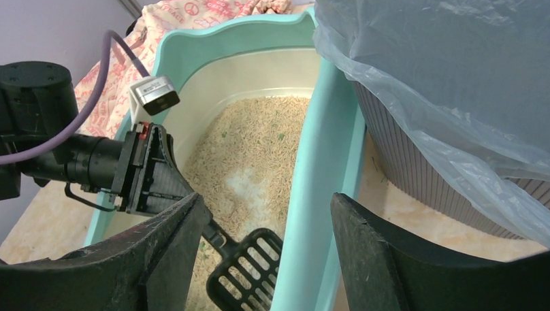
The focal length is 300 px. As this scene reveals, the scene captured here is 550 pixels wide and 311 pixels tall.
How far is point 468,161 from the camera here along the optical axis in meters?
0.165

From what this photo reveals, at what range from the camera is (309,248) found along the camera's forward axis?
26.0 cm

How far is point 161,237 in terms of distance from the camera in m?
0.092

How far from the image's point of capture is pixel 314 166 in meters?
0.265

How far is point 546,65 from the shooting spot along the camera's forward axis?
0.338 feet

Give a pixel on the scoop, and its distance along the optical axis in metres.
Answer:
[250,271], 0.340 metres

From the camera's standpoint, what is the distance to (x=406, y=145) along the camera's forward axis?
263 mm

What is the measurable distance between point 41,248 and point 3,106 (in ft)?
1.494

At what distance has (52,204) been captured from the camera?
25.01 inches

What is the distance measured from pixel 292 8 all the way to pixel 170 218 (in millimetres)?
647

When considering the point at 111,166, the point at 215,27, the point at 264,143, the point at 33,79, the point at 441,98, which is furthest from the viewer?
the point at 264,143

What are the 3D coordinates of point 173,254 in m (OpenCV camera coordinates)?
(-0.035, 0.035, 0.103)

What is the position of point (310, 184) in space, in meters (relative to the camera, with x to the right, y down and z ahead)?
(0.031, 0.025, 0.261)

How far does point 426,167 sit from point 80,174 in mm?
348

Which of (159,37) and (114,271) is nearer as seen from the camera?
(114,271)

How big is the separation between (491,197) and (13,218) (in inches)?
35.43

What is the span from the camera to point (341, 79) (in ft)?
0.974

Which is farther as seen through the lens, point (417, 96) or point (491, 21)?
point (417, 96)
